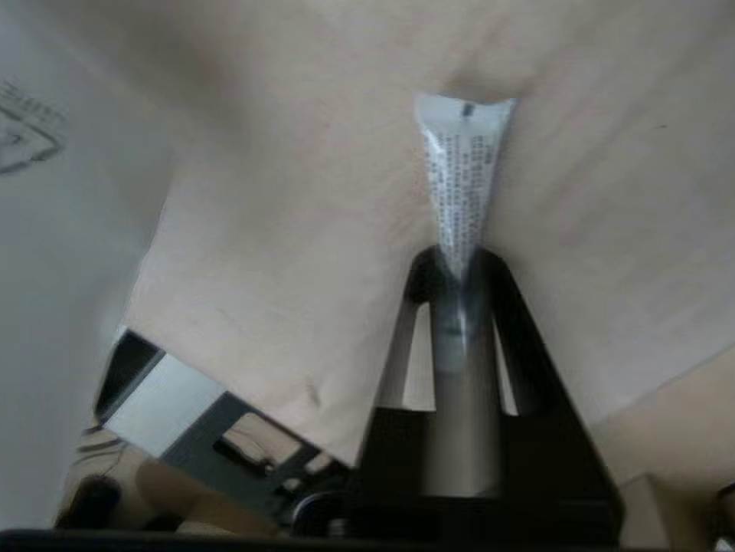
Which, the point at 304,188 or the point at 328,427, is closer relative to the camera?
the point at 304,188

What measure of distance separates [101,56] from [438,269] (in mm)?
86

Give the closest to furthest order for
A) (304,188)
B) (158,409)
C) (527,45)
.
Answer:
(527,45) → (304,188) → (158,409)

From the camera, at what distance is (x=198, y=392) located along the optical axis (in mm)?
378

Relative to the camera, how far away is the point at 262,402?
16.0 centimetres

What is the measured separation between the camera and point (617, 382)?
0.132m

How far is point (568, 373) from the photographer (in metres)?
0.133

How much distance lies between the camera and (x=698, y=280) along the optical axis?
0.113 meters

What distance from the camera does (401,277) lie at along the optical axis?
12.6cm

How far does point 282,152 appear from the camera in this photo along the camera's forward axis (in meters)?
0.115

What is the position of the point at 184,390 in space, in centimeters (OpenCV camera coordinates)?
(-13.4, 8.4, 37.8)

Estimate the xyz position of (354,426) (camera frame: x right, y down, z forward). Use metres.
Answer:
(-0.004, 0.047, 0.159)

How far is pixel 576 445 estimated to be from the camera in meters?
0.075

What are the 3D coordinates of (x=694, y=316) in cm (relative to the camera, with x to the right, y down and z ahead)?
(8.3, 1.0, 11.8)

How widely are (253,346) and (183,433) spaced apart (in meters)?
0.298

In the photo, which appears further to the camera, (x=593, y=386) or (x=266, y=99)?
(x=593, y=386)

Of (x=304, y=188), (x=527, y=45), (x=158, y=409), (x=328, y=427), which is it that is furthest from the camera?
(x=158, y=409)

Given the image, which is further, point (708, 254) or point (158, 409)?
point (158, 409)

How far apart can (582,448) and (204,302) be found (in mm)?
105

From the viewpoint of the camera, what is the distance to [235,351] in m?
0.150

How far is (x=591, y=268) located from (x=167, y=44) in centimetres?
10.7

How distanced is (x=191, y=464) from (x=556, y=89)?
42.8 centimetres

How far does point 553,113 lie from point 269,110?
0.061 metres
